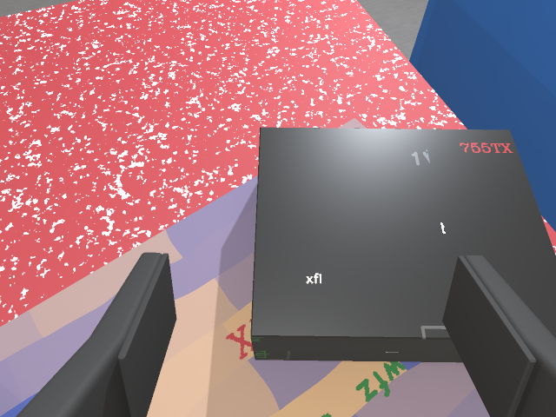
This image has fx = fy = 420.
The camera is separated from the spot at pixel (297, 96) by 42.2 cm.
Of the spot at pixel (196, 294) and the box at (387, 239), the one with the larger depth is the spot at pixel (196, 294).
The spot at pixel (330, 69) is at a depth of 44.2 cm.
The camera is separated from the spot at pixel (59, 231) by 34.1 cm.
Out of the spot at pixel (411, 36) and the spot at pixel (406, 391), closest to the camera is the spot at pixel (406, 391).
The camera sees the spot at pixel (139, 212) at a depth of 35.0 cm.
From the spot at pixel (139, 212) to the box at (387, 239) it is 20.2 cm.
